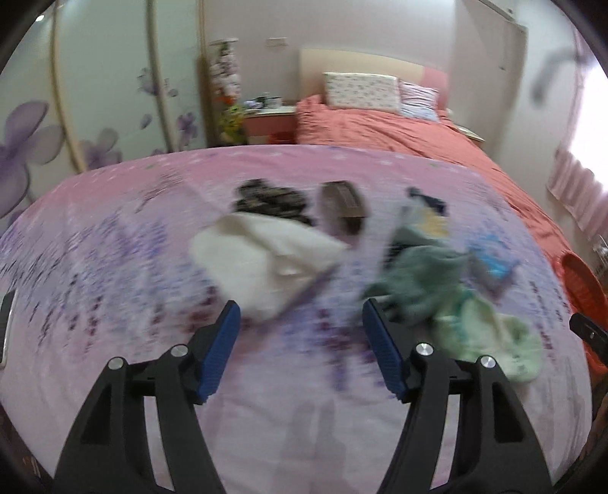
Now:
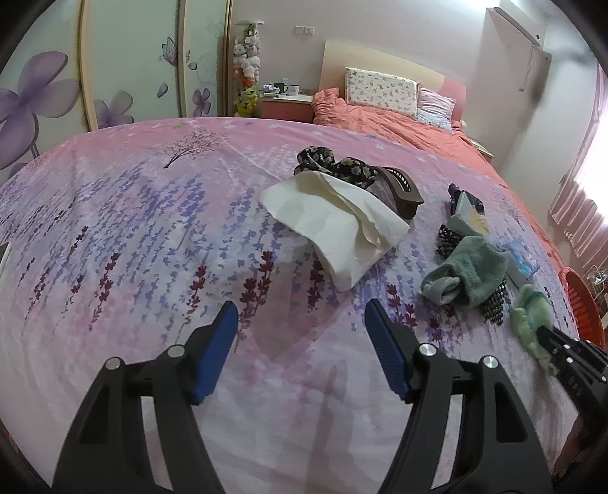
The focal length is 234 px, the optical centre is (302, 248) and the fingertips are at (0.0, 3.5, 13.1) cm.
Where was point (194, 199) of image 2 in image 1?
[158, 242]
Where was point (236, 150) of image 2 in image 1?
[196, 187]
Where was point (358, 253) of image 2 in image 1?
[276, 285]
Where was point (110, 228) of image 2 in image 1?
[94, 274]
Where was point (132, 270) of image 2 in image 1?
[111, 310]
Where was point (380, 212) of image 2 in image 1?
[302, 241]
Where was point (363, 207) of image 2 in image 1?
[278, 241]
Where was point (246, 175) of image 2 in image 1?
[202, 212]
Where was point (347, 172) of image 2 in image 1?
[276, 203]
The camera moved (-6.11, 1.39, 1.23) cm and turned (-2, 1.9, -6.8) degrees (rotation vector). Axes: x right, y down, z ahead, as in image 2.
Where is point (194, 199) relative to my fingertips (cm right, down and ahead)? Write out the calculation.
Match in image 1: (158, 242)
Lens distortion: too large to triangulate
Estimated depth ≈ 20.6 cm
Right of the camera ≈ -10.5 cm
Down from the camera ≈ -4.7 cm
From the fingertips = (right, down, depth) − fingertips = (-10.5, -4.7, 20.6) − (0.0, 3.5, 13.1) = (-10.5, -8.2, 7.5) cm
Between the fingers? no
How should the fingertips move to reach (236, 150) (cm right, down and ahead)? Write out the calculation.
Match in image 1: (196, 187)
Lens distortion: too large to triangulate
Estimated depth ≈ 28.4 cm
Right of the camera ≈ -8.9 cm
Down from the camera ≈ -13.1 cm
From the fingertips = (right, down, depth) − fingertips = (-8.9, -13.1, 28.4) − (0.0, 3.5, 13.1) = (-8.9, -16.6, 15.3) cm
Between the fingers? no
